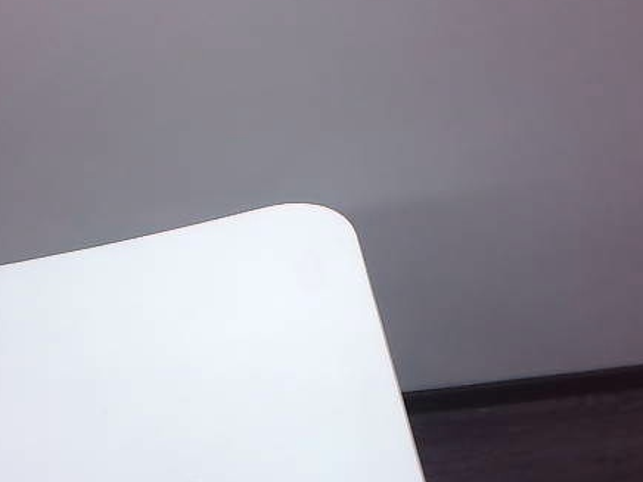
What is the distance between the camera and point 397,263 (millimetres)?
about 965 mm
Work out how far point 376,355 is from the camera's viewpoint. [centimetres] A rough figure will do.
about 38 cm
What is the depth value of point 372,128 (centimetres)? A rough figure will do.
about 83 cm
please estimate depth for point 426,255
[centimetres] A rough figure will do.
about 96 cm
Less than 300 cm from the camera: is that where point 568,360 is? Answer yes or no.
yes
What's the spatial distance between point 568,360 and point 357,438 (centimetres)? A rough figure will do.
about 87 cm
